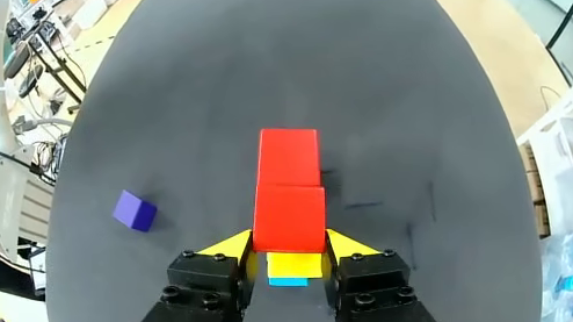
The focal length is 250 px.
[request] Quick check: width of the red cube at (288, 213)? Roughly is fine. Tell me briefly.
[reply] 1 in or so.
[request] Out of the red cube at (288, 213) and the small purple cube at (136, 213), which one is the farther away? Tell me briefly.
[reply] The small purple cube.
